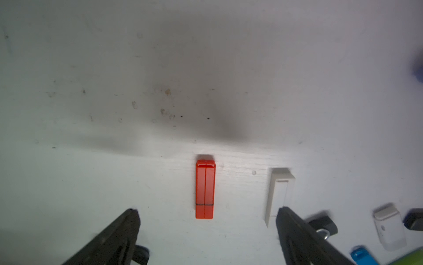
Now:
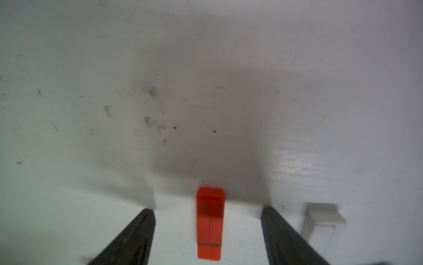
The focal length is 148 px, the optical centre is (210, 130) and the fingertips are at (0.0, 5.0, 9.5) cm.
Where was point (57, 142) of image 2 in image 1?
[90, 129]
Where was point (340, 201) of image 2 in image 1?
[291, 165]
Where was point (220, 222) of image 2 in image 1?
[213, 186]
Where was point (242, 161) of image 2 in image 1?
[227, 139]
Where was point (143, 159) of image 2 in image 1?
[157, 140]
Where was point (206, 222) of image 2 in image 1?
[203, 187]
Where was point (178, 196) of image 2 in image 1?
[182, 169]
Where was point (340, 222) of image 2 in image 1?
[290, 178]
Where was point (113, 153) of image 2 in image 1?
[134, 137]
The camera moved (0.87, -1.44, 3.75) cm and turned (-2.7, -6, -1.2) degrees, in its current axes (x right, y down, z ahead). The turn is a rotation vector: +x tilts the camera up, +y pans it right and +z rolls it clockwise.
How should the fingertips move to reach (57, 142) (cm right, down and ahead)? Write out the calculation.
In image 1: (90, 129)
Lens distortion: small
Corrected for the turn = (90, 129) rotated by (2.7, 6, 1.2) degrees = (114, 120)
Disparity in x = 114 - 57 = 57 px
Pixels from centre = 114 - 210 = -96 px
Depth = (focal length * move right - pixels from centre * move ahead) / disparity = (148 * 0.87 - (-96) * 3.75) / 57 = (128.76 - (-360)) / 57 = 488.76 / 57 = 8.6 cm
Right of the camera = (x - centre x) * depth / focal length = (57 - 210) * 8.6 / 148 = -8.9 cm
Down from the camera = (y - centre y) * depth / focal length = (142 - 130) * 8.6 / 148 = 0.7 cm
Offset = (right, down, depth) - fingertips = (-8.9, 0.7, 8.6) - (0.0, 5.0, 9.5) = (-8.9, -4.3, -0.9) cm
Between the fingers? no
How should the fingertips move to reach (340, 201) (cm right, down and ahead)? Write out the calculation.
In image 1: (291, 165)
Lens distortion: small
Corrected for the turn = (291, 165) rotated by (2.7, 6, 1.2) degrees = (311, 162)
Disparity in y = 162 - 201 = -39 px
Pixels from centre = 162 - 130 = 32 px
Depth = (focal length * move down - pixels from centre * move ahead) / disparity = (148 * (-1.44) - 32 * 3.75) / (-39) = (-213.12 - 120) / (-39) = -333.12 / (-39) = 8.5 cm
Right of the camera ~ 7.5 cm
Down from the camera ~ 3.8 cm
Offset = (right, down, depth) - fingertips = (7.5, 3.8, 8.5) - (0.0, 5.0, 9.5) = (7.5, -1.2, -1.0) cm
Between the fingers? no
